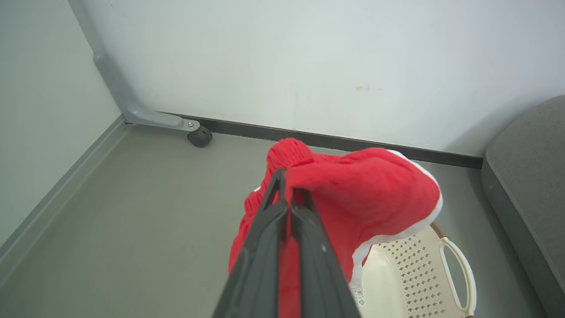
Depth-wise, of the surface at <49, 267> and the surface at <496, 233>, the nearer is the surface at <49, 267>.
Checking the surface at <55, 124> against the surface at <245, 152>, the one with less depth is the surface at <55, 124>.
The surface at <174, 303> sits 39.4 cm from the camera.
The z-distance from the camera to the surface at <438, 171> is 65.1 cm.
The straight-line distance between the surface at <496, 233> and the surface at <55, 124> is 105.3 cm.
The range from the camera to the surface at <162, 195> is 53.9 cm.
